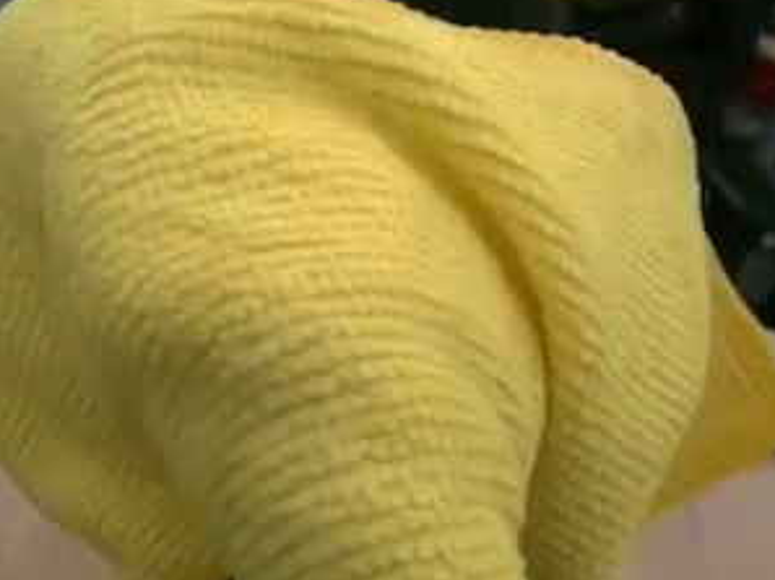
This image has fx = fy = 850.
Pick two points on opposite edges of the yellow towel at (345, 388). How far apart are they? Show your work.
True size ~ 9.2 cm
Edges: (70, 533), (699, 203)
Size in the image = sqrt((699 - 70)**2 + (533 - 203)**2) = 710 px
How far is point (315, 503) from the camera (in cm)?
7.0
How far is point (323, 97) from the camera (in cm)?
8.1
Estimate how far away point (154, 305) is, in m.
0.074
